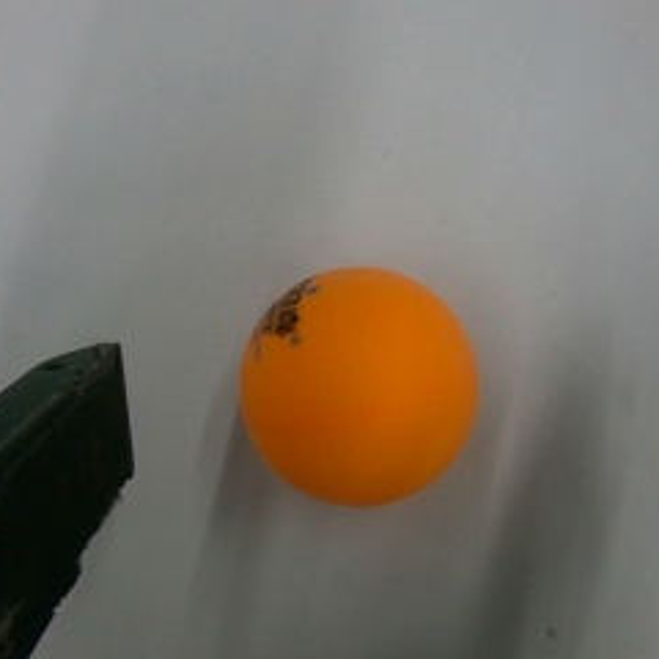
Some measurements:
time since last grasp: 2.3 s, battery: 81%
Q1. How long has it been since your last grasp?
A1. It has been 2.3 seconds since my last grasp.

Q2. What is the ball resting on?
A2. A pale grey surface.

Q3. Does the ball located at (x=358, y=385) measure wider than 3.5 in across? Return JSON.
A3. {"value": false}

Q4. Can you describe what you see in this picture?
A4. An orange ball with a dark printed mark sits on a pale grey surface, with a dark, rough-edged gripper finger reaching in from the left.

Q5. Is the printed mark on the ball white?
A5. No, it's dark.

